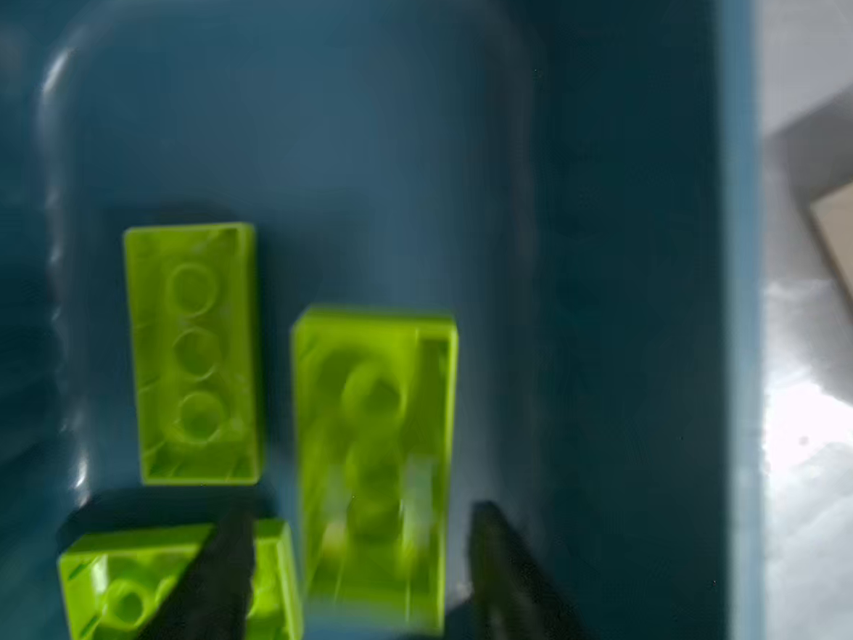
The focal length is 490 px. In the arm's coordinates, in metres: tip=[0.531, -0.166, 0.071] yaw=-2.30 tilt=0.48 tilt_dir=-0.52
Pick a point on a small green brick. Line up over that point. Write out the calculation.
Small green brick: pixel (119, 571)
Where the gripper would land: (366, 518)
Gap right in the image ≈ -0.073 m
Gap up in the image ≈ -0.033 m
Image right, in the arm's axes = (cos(yaw), sin(yaw)) = (cos(-2.30), sin(-2.30)) = (-0.666, -0.746)
Image up, in the arm's axes = (-sin(yaw), cos(yaw)) = (0.746, -0.666)
Move = gap right × image right + gap up × image up = -0.073 × (-0.666, -0.746) + (-0.033) × (0.746, -0.666) = (0.024, 0.076) m
Target = tip + move = (0.531, -0.166) + (0.024, 0.076) = (0.555, -0.090) m
Length of the move = √(0.024² + 0.076²) = 0.080 m
Lined up before moving (within 0.02 m)? 0.080 ≥ 0.02, so no
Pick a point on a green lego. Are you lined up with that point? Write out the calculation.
Green lego: pixel (191, 265)
Where the gripper would land: (366, 518)
Gap right in the image ≈ -0.050 m
Gap up in the image ≈ 0.048 m
Image right, in the arm's axes = (cos(yaw), sin(yaw)) = (cos(-2.30), sin(-2.30)) = (-0.666, -0.746)
Image up, in the arm's axes = (-sin(yaw), cos(yaw)) = (0.746, -0.666)
Move = gap right × image right + gap up × image up = -0.050 × (-0.666, -0.746) + 0.048 × (0.746, -0.666) = (0.069, 0.005) m
Target = tip + move = (0.531, -0.166) + (0.069, 0.005) = (0.600, -0.161) m
Length of the move = √(0.069² + 0.005²) = 0.069 m
Lined up (within 0.02 m)? 0.069 ≥ 0.02, so no
